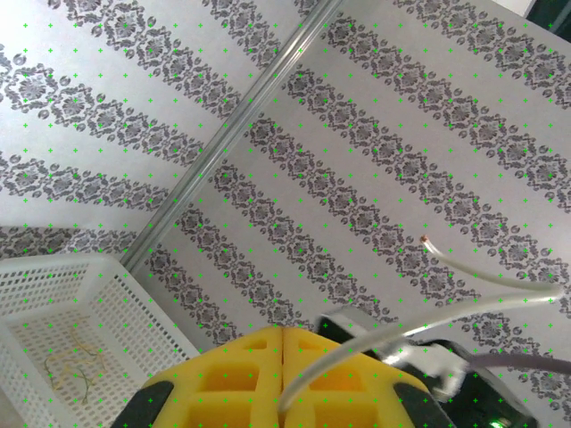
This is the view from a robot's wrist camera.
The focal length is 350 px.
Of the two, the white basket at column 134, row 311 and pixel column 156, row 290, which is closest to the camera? The white basket at column 134, row 311.
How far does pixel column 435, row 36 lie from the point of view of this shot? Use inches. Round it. 26 inches.
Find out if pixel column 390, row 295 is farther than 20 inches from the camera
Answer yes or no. Yes.
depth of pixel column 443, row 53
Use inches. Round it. 26 inches.
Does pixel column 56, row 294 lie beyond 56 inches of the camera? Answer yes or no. No.
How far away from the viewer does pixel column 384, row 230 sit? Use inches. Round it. 27 inches.
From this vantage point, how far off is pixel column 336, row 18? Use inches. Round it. 29 inches.
